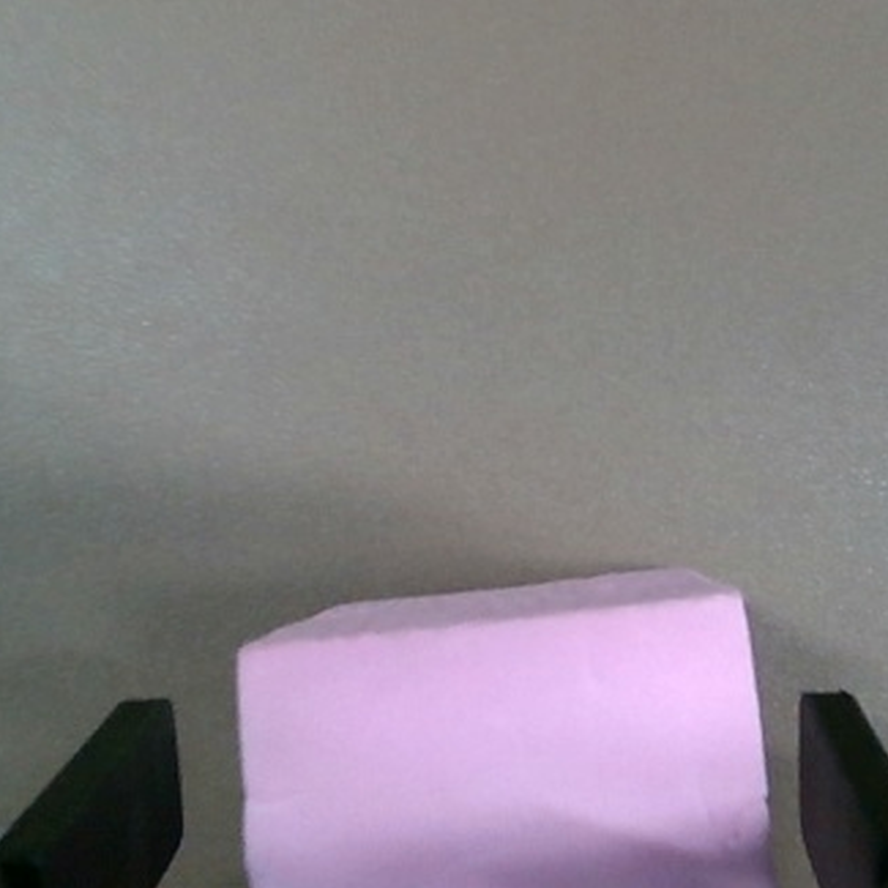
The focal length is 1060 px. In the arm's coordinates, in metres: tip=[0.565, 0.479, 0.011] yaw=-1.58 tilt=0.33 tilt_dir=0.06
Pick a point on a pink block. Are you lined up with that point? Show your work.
Pink block: at (493, 777)
Where the gripper would land: (491, 714)
Offset right in the picture ≈ 0.004 m
Offset up in the picture ≈ -0.001 m
Picture right, in the arm's axes = (cos(yaw), sin(yaw)) = (cos(-1.58), sin(-1.58)) = (-0.009, -1.000)
Picture up, in the arm's axes = (-sin(yaw), cos(yaw)) = (1.000, -0.009)
Move = offset right × picture right + offset up × picture up = 0.004 × (-0.009, -1.000) + (-0.001) × (1.000, -0.009) = (-0.001, -0.004) m
Goal = tip + move = (0.565, 0.479) + (-0.001, -0.004) = (0.564, 0.475) m
Distance to move = √((-0.001)² + (-0.004)²) = 0.004 m
Lined up (within 0.02 m)? 0.004 < 0.02, so yes
